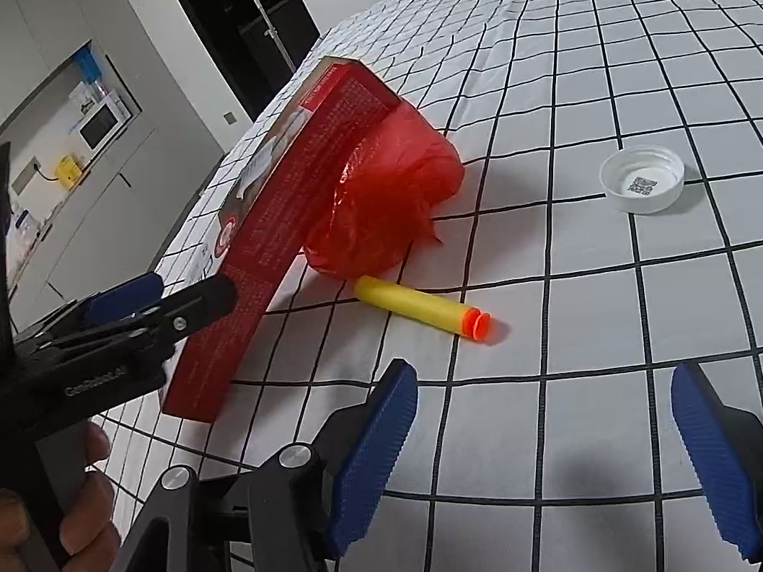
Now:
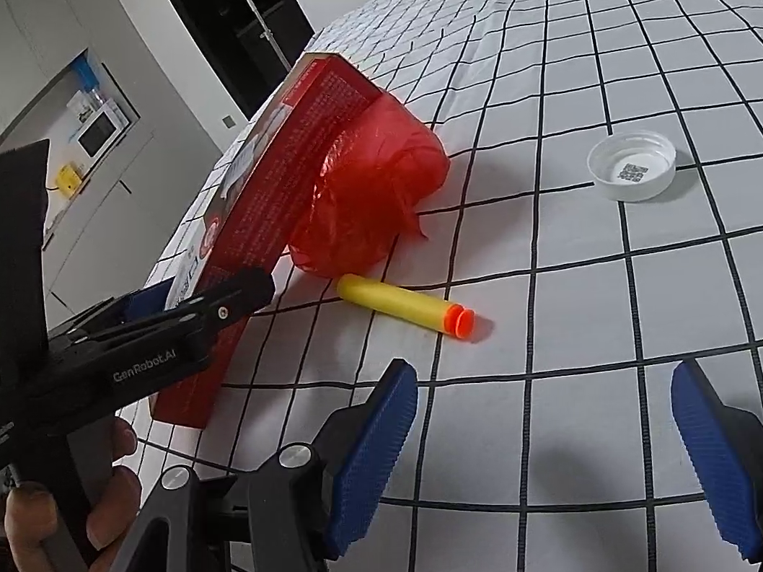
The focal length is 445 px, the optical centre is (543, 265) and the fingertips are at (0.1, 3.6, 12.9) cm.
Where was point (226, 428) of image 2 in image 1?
[237, 425]
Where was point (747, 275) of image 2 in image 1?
[750, 286]
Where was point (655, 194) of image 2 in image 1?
[664, 207]
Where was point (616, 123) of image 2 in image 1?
[626, 137]
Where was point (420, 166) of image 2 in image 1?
[438, 175]
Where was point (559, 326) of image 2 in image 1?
[571, 330]
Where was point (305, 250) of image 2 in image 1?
[323, 252]
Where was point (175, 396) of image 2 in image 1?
[185, 390]
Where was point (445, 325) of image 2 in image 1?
[461, 328]
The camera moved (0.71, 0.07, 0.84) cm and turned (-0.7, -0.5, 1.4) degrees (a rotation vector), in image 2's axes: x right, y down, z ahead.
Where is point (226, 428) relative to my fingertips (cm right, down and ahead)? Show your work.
Match in image 1: (237, 425)
Lens distortion: too large to triangulate
Depth by eye ≈ 17.5 cm
Right of the camera ≈ -16.5 cm
Down from the camera ≈ 8.5 cm
Offset = (right, down, depth) - fingertips = (-16.5, 8.5, 17.5) - (0.1, 3.6, 12.9) = (-16.6, 4.9, 4.6) cm
Would the fingertips close on that exact spot? no
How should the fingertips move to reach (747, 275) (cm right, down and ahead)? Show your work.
Match in image 1: (750, 286)
Lens distortion: too large to triangulate
Depth by eye ≈ 15.0 cm
Right of the camera ≈ 7.4 cm
Down from the camera ≈ 0.4 cm
Offset = (right, down, depth) - fingertips = (7.4, 0.4, 15.0) - (0.1, 3.6, 12.9) = (7.3, -3.2, 2.1) cm
Would the fingertips close on that exact spot? no
